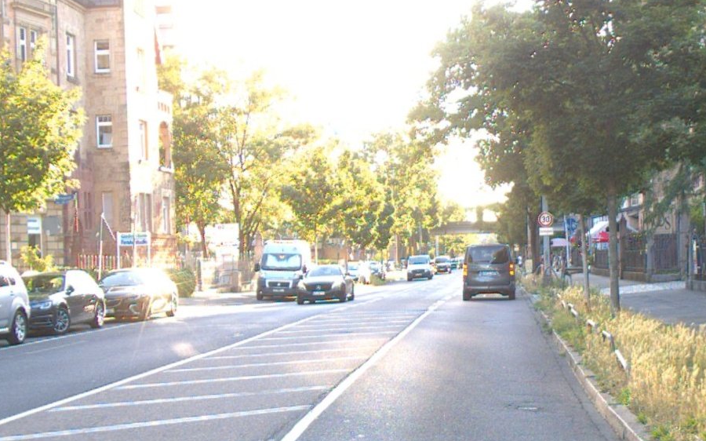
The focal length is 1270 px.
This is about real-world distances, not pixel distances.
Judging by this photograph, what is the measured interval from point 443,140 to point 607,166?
3601 cm

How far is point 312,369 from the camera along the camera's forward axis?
57.5 ft

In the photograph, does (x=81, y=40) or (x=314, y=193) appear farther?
(x=314, y=193)

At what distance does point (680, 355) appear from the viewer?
14.2m

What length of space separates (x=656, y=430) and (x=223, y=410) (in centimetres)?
472

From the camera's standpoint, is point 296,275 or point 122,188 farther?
point 122,188

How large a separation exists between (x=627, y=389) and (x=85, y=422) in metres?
5.31

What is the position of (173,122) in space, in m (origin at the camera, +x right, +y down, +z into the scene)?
(-9.90, -5.18, 71.58)

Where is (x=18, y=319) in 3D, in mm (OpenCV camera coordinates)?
(-6963, 1991, 27133)

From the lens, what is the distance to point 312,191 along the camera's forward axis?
223 ft

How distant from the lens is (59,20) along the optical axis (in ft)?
197

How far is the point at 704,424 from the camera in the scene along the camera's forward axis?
379 inches

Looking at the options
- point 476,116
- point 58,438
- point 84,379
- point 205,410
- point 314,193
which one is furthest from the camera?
point 314,193

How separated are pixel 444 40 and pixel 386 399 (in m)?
40.4

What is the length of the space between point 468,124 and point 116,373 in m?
36.4

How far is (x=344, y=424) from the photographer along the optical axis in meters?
11.8

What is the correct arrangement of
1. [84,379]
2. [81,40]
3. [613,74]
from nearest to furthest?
[84,379] → [613,74] → [81,40]

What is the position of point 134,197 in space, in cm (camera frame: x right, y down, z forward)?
(-1073, -109, 6370)

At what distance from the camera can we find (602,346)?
54.3ft

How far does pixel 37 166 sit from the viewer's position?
34.6m

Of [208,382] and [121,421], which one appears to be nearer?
[121,421]

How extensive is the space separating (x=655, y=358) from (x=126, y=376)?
23.6ft

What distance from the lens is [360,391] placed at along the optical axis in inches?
586
